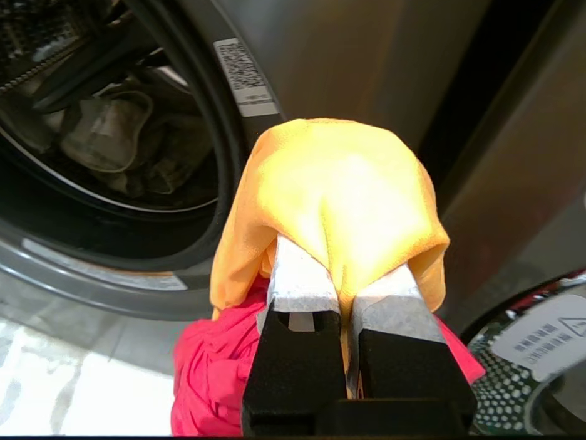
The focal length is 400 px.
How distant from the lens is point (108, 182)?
61.1 centimetres

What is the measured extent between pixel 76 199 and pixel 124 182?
0.071 m

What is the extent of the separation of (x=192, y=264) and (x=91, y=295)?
0.700 ft

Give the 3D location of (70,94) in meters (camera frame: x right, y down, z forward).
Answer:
(-0.384, -0.215, 0.696)

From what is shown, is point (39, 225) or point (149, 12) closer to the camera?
point (149, 12)

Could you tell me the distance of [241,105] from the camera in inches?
11.55

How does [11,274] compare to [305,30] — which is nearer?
[305,30]

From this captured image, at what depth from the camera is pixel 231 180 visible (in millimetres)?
345

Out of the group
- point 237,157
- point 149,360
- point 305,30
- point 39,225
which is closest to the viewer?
point 305,30

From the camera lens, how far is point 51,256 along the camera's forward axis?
0.560 metres

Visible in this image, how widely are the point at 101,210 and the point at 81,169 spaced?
8.2 cm

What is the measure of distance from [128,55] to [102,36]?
54 mm

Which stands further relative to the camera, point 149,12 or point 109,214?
point 109,214

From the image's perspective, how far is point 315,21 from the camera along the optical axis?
214 mm

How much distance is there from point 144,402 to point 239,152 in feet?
2.171

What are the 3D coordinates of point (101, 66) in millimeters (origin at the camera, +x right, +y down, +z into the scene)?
(-355, -285, 748)

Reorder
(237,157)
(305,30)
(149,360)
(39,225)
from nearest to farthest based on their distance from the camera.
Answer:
(305,30)
(237,157)
(39,225)
(149,360)

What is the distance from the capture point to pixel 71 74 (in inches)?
27.74

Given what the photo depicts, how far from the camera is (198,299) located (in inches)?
20.16

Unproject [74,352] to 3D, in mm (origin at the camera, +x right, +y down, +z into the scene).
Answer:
(-442, 269, 818)

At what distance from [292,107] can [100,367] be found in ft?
2.498

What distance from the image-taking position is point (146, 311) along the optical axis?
0.540 metres

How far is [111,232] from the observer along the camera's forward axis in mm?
545
